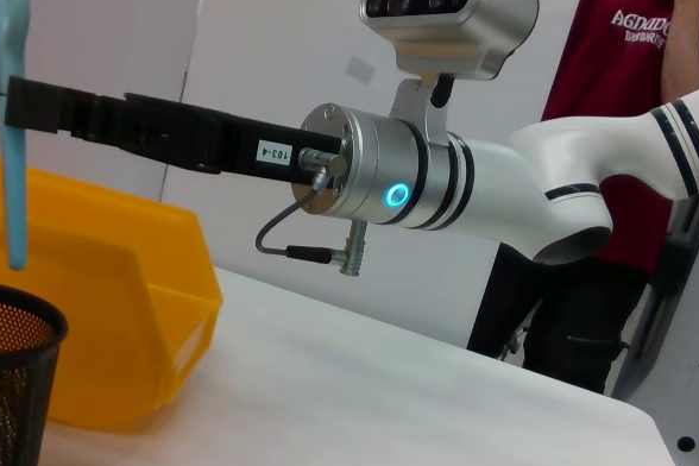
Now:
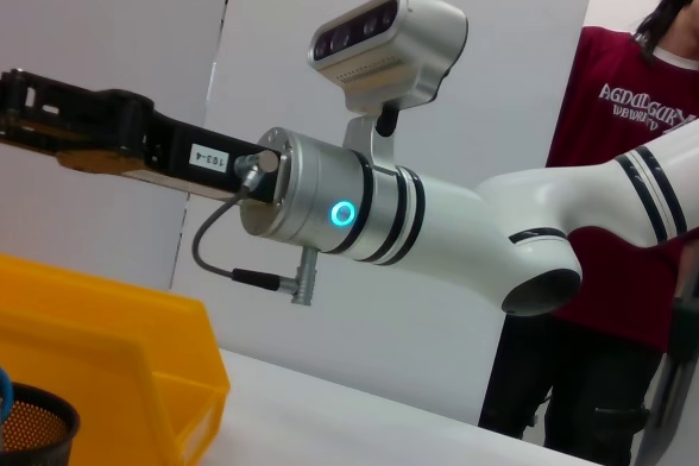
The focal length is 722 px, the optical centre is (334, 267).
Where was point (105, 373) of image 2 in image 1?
[93, 279]
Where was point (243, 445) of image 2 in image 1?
[234, 359]
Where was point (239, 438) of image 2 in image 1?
[230, 352]
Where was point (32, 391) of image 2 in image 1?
[16, 294]
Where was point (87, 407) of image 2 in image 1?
[77, 313]
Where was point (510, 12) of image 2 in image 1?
out of view
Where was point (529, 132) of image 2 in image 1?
[541, 47]
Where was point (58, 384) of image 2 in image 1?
[44, 288]
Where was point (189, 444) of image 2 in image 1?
[181, 355]
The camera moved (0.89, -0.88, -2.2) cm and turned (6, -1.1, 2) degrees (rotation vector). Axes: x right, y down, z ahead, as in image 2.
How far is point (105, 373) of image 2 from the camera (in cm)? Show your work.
Same point in image 1: (93, 279)
Lens distortion: small
Without the rotation = (93, 279) rotated by (-6, 1.1, -2) degrees = (108, 363)
Disparity in y = 363 - 373 = -10 px
Pixels from centre = 363 - 267 = 96 px
Depth = (focal length * move down - pixels from centre * move ahead) / disparity = (722 * (-0.88) - 96 * (-2.2)) / (-10) = (-635.36 - (-211.2)) / (-10) = -424.16 / (-10) = 42.4 cm
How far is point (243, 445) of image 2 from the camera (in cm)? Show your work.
Same point in image 1: (234, 359)
Lens distortion: small
Without the rotation = (234, 359) rotated by (-6, 1.1, -2) degrees = (251, 440)
Disparity in x = 251 - 243 = 8 px, too small to triangulate
Depth by eye ≈ 60.7 cm
